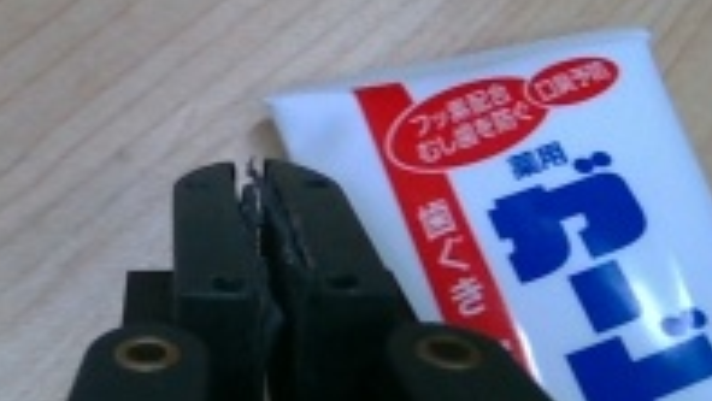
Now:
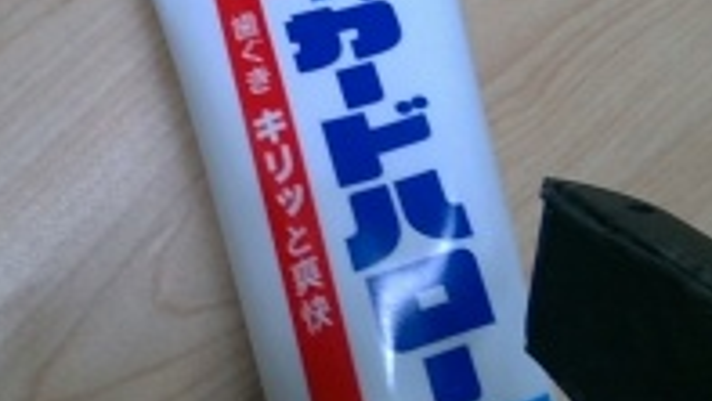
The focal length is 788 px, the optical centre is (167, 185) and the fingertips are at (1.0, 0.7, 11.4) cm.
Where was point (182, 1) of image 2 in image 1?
[345, 182]
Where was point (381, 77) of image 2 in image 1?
[632, 283]
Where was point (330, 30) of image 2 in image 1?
[549, 219]
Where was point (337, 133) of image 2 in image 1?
[586, 363]
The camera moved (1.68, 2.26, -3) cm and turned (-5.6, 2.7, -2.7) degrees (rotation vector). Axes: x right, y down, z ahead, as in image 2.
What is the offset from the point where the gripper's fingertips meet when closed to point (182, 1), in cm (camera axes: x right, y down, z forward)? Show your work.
Same point in image 1: (345, 182)
Lens distortion: small
Without the rotation = (345, 182) rotated by (5.6, -2.7, 2.7) degrees = (309, 113)
Shift in x = 309 - 182 = 127 px
Pixels from centre = 309 - 167 = 142 px
Depth = (focal length × move right - pixels from centre × move ahead) / shift = (788 × 1.68 - 142 × (-3)) / 127 = (1323.84 - (-426)) / 127 = 1749.84 / 127 = 13.8 cm
Right of the camera = (x - centre x) × depth / focal length = (182 - 167) × 13.8 / 788 = 0.3 cm
Down from the camera = (y - centre y) × depth / focal length = (1 - 185) × 13.8 / 788 = -3.2 cm
Offset = (right, down, depth) - fingertips = (0.3, -3.2, 13.8) - (1.0, 0.7, 11.4) = (-0.7, -3.9, 2.4) cm
Is that point where the fingertips would close? no
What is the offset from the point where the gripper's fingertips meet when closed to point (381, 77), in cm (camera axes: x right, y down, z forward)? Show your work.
Same point in image 1: (632, 283)
Lens distortion: small
Without the rotation = (632, 283) rotated by (5.6, -2.7, 2.7) degrees = (576, 224)
Shift in x = 576 - 381 = 195 px
Pixels from centre = 576 - 167 = 409 px
Depth = (focal length × move right - pixels from centre × move ahead) / shift = (788 × 1.68 - 409 × (-3)) / 195 = (1323.84 - (-1227)) / 195 = 2550.84 / 195 = 13.1 cm
Right of the camera = (x - centre x) × depth / focal length = (381 - 167) × 13.1 / 788 = 3.6 cm
Down from the camera = (y - centre y) × depth / focal length = (77 - 185) × 13.1 / 788 = -1.8 cm
Offset = (right, down, depth) - fingertips = (3.6, -1.8, 13.1) - (1.0, 0.7, 11.4) = (2.6, -2.5, 1.7) cm
Is that point where the fingertips would close? no
